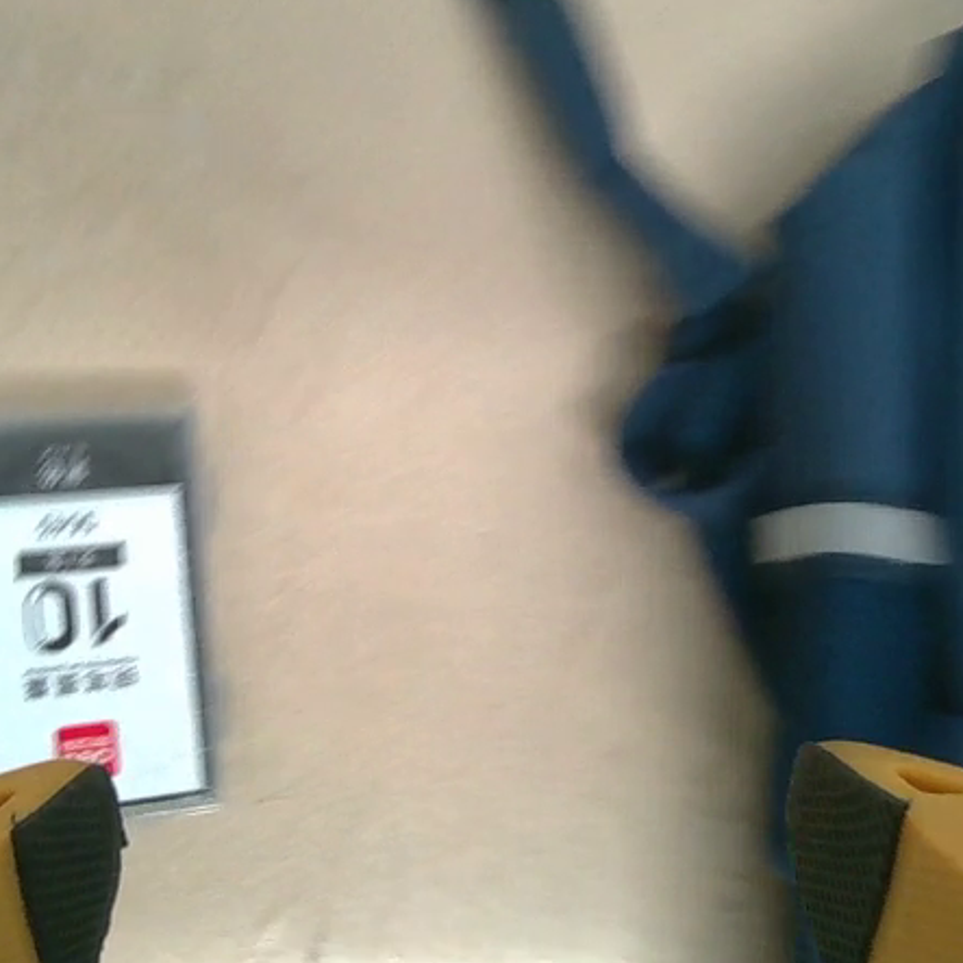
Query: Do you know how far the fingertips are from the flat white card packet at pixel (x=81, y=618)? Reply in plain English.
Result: Measured from the fingertips, the flat white card packet at pixel (x=81, y=618) is 11.3 cm away.
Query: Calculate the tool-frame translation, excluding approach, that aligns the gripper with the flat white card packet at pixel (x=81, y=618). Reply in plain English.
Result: The in-plane displacement from the gripper axis to the flat white card packet at pixel (x=81, y=618) amounts to 7.7 cm left and 3.2 cm down.
